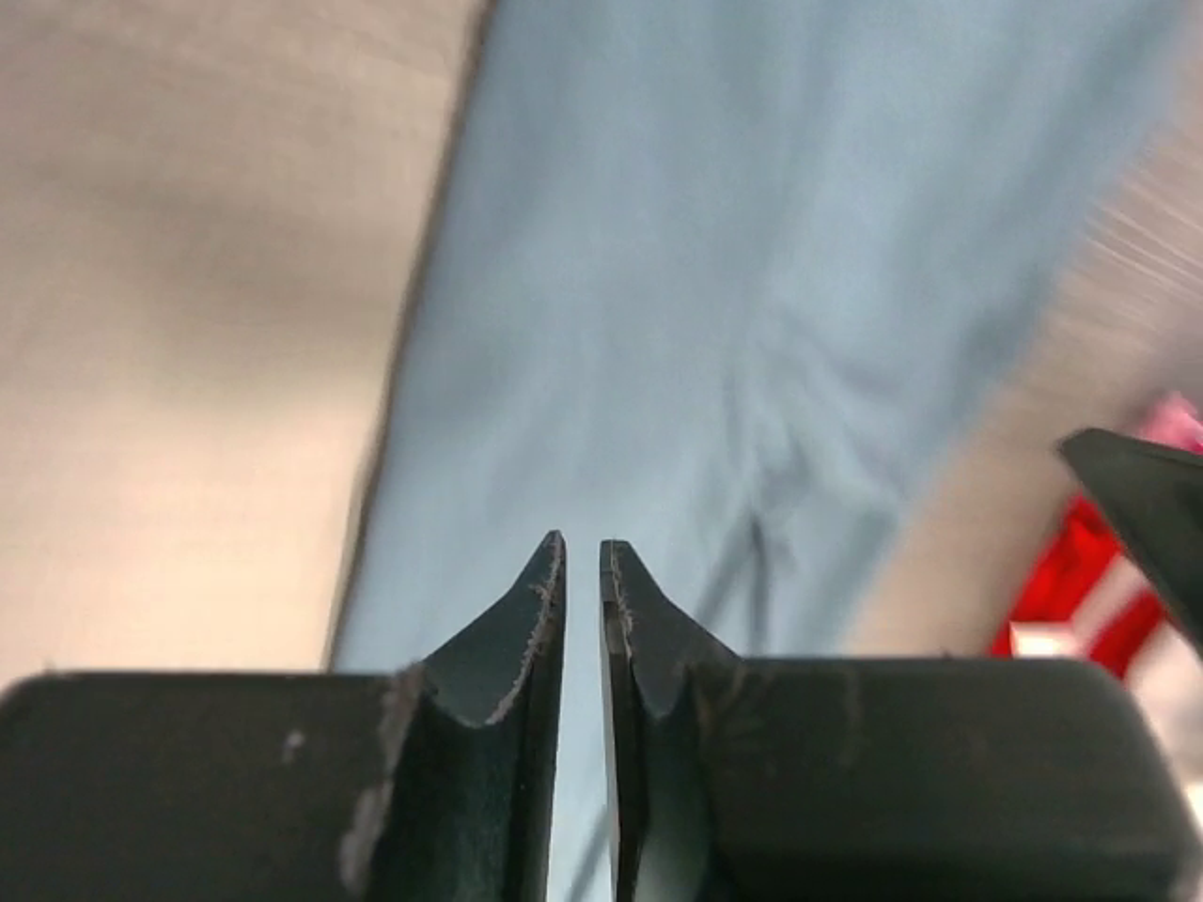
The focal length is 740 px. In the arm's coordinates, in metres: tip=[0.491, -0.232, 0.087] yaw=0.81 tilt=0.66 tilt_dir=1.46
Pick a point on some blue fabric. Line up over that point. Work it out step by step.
Blue fabric: pixel (754, 239)
Spot straight below the gripper: (464, 427)
Gap right in the image ≈ 0.093 m
Gap up in the image ≈ 0.039 m
Image right, in the arm's axes = (cos(yaw), sin(yaw)) = (cos(0.81), sin(0.81)) = (0.689, 0.724)
Image up, in the arm's axes = (-sin(yaw), cos(yaw)) = (-0.724, 0.689)
Move = gap right * image right + gap up * image up = 0.093 * (0.689, 0.724) + 0.039 * (-0.724, 0.689) = (0.036, 0.094) m
New position = tip + move = (0.491, -0.232) + (0.036, 0.094) = (0.527, -0.138) m
Length of the move = sqrt(0.036^2 + 0.094^2) = 0.101 m
Lined up already (within 0.02 m)? 0.101 >= 0.02, so no
